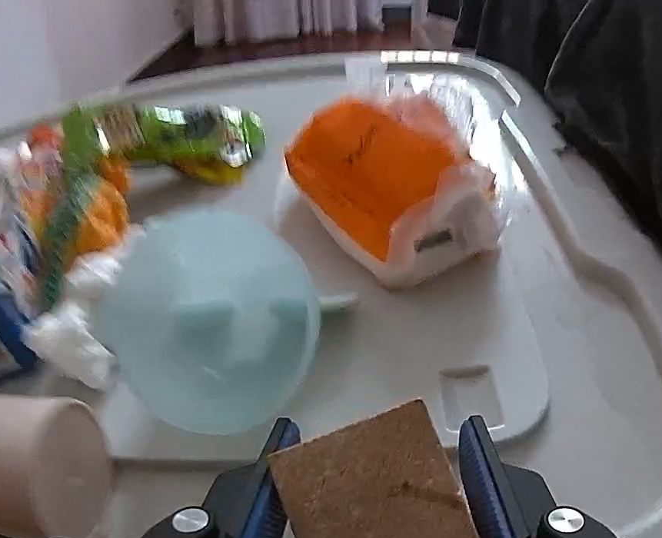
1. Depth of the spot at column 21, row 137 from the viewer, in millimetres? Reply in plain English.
Its depth is about 415 millimeters.
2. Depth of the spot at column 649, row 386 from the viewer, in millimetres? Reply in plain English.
Close to 142 millimeters.
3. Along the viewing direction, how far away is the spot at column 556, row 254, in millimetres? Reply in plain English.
201 millimeters, roughly.
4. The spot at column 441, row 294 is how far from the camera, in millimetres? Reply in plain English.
185 millimeters.
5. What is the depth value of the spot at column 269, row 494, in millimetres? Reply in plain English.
About 86 millimeters from the camera.
